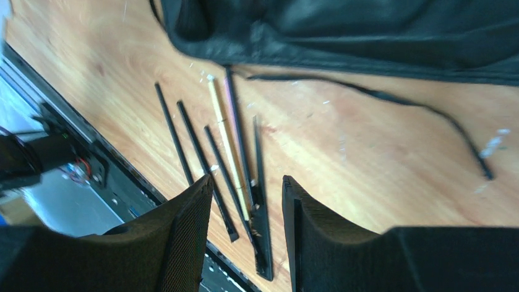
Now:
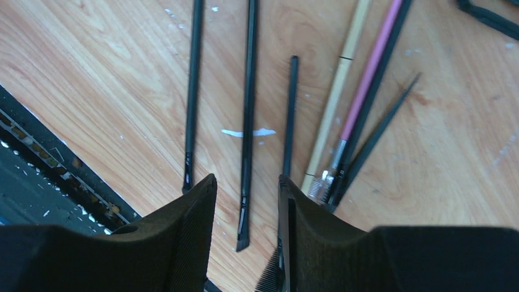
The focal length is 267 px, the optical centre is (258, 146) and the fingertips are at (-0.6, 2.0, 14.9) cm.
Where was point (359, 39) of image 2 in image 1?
[223, 109]
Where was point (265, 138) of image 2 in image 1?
[216, 171]
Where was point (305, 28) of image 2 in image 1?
[204, 112]
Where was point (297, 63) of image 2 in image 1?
[208, 129]
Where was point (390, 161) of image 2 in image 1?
[279, 171]
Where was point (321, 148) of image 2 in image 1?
[235, 171]
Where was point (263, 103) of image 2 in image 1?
[206, 152]
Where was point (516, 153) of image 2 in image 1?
[352, 148]
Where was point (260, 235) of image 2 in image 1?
[242, 231]
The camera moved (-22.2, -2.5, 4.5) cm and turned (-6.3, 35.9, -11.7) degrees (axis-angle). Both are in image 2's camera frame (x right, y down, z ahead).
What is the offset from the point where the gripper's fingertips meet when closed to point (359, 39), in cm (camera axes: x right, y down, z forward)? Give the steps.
In image 1: (223, 109)
Lens distortion: small
With the camera's turn undone = (223, 109) rotated by (6.3, -35.9, 11.7) degrees = (20, 28)
Shift in x = 20 - 359 = -339 px
Pixels from centre = 20 - 258 = -238 px
Depth = (focal length * move right - pixels from centre * move ahead) / shift = (267 * (-22.2) - (-238) * 4.5) / (-339) = (-5927.4 - (-1071)) / (-339) = -4856.4 / (-339) = 14.3 cm
Right of the camera = (x - centre x) * depth / focal length = (359 - 258) * 14.3 / 267 = 5.4 cm
Down from the camera = (y - centre y) * depth / focal length = (39 - 146) * 14.3 / 267 = -5.7 cm
Offset = (right, down, depth) - fingertips = (5.4, -5.7, 14.3) - (-0.6, 2.0, 14.9) = (6.0, -7.7, -0.6) cm
Would the fingertips close on that exact spot? no
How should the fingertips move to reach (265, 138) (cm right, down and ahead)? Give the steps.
In image 1: (216, 171)
Lens distortion: small
With the camera's turn undone = (216, 171) rotated by (6.3, -35.9, 11.7) degrees = (-9, 110)
Shift in x = -9 - 265 = -274 px
Pixels from centre = -9 - 258 = -267 px
Depth = (focal length * move right - pixels from centre * move ahead) / shift = (267 * (-22.2) - (-267) * 4.5) / (-274) = (-5927.4 - (-1201.5)) / (-274) = -4725.9 / (-274) = 17.2 cm
Right of the camera = (x - centre x) * depth / focal length = (265 - 258) * 17.2 / 267 = 0.5 cm
Down from the camera = (y - centre y) * depth / focal length = (138 - 146) * 17.2 / 267 = -0.5 cm
Offset = (right, down, depth) - fingertips = (0.5, -0.5, 17.2) - (-0.6, 2.0, 14.9) = (1.1, -2.5, 2.3) cm
Would the fingertips close on that exact spot? no
